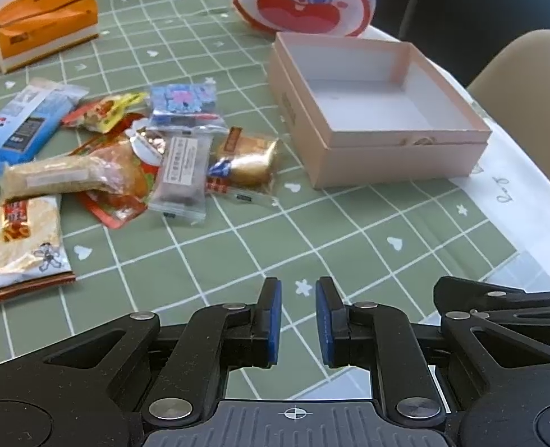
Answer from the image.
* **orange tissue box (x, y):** column 40, row 23
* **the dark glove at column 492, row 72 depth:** dark glove not visible
